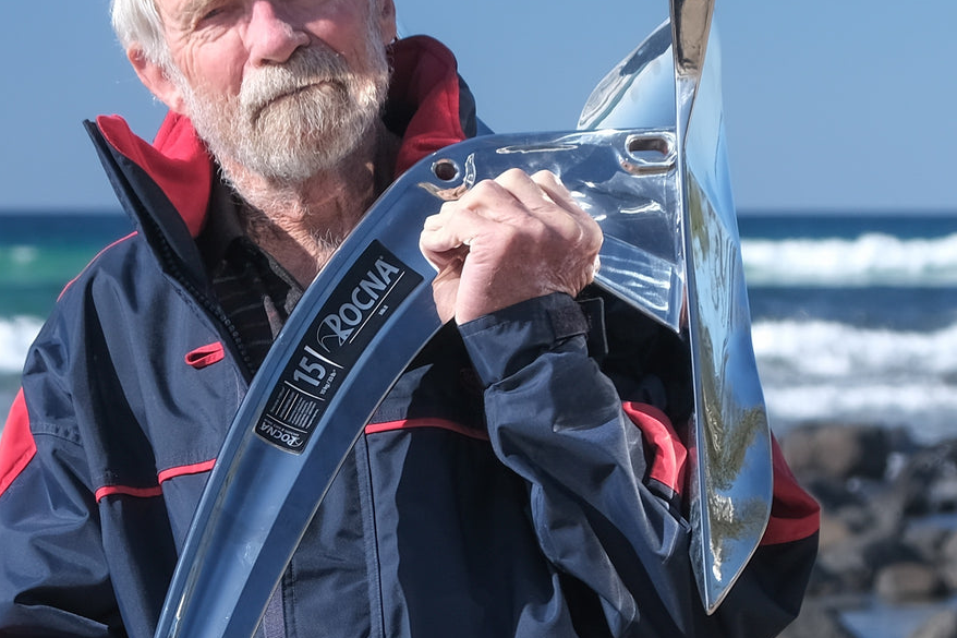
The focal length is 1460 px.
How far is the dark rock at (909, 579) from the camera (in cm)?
803.1
